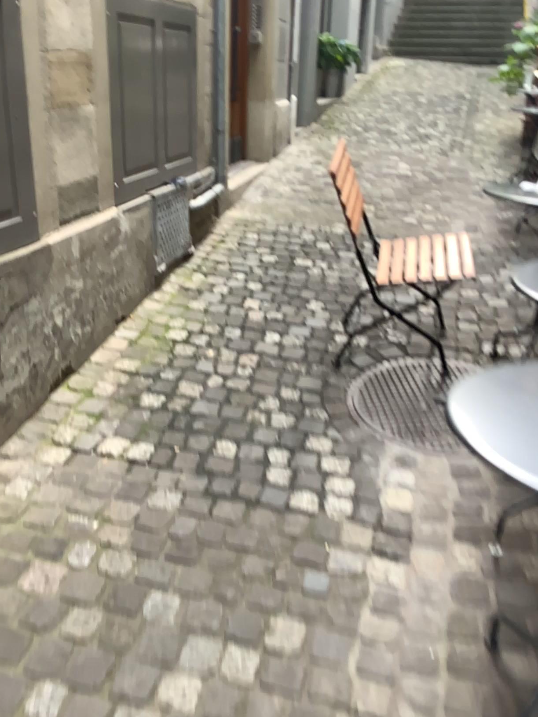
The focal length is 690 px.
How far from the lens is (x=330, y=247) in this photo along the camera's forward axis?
13.8 ft

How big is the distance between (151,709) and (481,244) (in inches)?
141

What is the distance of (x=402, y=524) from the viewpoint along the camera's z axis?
2130mm

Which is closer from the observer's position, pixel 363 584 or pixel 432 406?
pixel 363 584

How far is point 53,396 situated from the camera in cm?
261

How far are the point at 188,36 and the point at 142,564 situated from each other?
278 centimetres

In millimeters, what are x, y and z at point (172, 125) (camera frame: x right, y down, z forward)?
(-494, -1186, 3476)

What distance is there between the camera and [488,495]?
228 cm

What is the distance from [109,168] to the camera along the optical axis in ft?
9.30

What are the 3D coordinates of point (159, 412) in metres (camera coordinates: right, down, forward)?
(-0.41, 0.20, 2.59)

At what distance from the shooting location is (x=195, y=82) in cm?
371

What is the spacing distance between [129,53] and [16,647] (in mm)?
2313

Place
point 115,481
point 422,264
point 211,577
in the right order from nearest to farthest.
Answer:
point 211,577, point 115,481, point 422,264

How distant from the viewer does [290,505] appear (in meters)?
2.18

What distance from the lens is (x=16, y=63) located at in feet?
6.87

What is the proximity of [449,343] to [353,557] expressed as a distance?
156 centimetres

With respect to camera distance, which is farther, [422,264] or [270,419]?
[422,264]

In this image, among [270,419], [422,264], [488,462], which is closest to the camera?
[488,462]

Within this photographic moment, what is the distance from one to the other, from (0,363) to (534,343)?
7.78 ft

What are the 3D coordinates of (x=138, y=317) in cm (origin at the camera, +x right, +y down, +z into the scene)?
(-61, -19, 322)

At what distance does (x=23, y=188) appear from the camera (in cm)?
222

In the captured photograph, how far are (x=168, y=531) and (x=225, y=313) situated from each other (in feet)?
4.87

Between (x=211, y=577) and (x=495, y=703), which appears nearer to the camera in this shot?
(x=495, y=703)
